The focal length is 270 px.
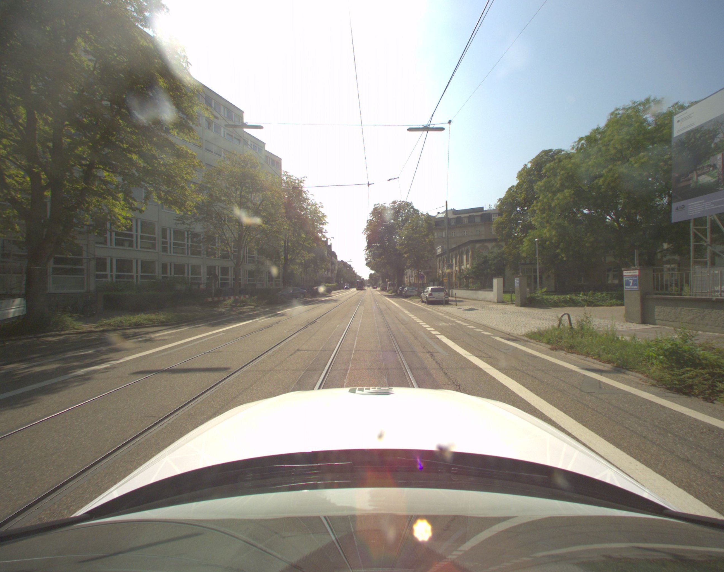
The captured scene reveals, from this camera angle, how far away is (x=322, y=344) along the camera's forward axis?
23.0ft

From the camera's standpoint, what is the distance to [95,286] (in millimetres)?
16454

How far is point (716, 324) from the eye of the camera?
7.48m

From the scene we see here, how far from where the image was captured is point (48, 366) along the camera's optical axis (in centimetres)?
551

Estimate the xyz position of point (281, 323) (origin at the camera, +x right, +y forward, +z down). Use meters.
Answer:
(-3.45, 10.88, 1.56)

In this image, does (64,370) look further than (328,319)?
No

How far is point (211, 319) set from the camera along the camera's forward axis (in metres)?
13.3

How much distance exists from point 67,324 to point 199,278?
2503 centimetres

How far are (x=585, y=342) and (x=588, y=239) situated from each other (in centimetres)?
1669

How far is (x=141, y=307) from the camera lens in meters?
19.9

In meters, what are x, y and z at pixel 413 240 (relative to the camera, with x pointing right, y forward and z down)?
(5.00, 29.10, -4.62)

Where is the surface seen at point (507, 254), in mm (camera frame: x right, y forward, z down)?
(16923, 32723, -3565)

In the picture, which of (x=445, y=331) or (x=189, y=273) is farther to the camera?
(x=189, y=273)

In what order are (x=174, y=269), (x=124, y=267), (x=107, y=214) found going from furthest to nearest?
(x=174, y=269) → (x=124, y=267) → (x=107, y=214)

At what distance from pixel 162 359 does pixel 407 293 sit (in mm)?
30663

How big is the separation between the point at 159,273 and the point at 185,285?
5935mm

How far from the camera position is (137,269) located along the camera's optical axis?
82.0ft

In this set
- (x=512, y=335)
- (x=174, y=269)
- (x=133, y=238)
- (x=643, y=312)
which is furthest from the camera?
(x=174, y=269)

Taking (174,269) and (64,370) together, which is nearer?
(64,370)

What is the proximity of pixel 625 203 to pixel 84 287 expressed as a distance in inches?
1338

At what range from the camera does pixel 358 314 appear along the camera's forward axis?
14184 millimetres

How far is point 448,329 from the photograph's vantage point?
377 inches

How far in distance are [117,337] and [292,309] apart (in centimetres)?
956
